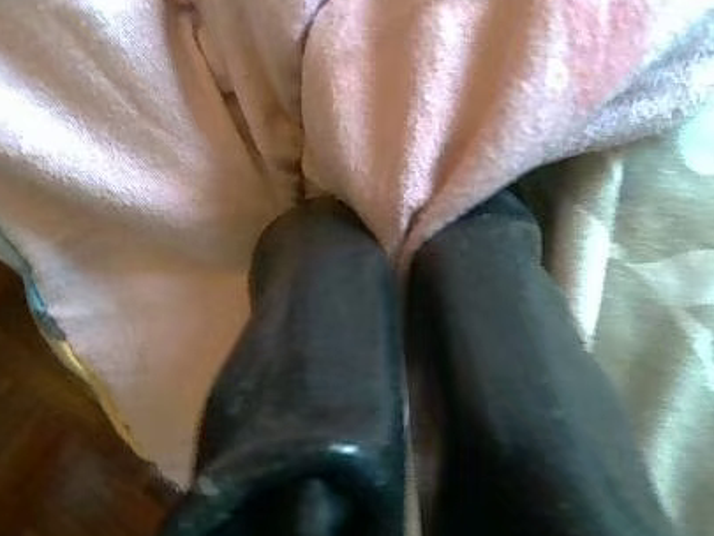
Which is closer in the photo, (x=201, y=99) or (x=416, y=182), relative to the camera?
(x=416, y=182)

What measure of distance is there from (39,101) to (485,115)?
5.9cm

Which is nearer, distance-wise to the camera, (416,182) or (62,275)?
(416,182)

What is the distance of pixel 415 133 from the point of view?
0.069 meters

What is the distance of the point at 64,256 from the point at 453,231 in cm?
6.8

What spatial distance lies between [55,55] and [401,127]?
0.161 ft

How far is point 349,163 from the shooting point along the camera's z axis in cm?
7.3

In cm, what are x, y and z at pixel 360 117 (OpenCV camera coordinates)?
(0.0, -1.6, 7.4)

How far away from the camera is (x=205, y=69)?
9.1 centimetres

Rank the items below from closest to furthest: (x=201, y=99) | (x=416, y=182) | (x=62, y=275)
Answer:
1. (x=416, y=182)
2. (x=201, y=99)
3. (x=62, y=275)

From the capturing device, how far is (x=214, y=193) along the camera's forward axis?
0.303ft

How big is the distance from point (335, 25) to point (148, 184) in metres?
0.032

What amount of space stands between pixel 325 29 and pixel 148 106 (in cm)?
2.6

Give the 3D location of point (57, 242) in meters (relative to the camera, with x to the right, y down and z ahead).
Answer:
(-0.045, -0.004, 0.106)

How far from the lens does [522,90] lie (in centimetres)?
6.9

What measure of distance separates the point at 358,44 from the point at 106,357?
0.069 meters

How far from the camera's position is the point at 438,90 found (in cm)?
7.0

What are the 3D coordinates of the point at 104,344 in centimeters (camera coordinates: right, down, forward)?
(-4.1, 1.3, 11.5)

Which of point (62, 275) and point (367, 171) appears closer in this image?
point (367, 171)

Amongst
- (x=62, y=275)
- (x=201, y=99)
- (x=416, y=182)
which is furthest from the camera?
(x=62, y=275)

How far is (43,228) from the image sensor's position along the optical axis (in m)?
0.105

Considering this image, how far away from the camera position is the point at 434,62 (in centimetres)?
7.1

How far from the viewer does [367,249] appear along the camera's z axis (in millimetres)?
67
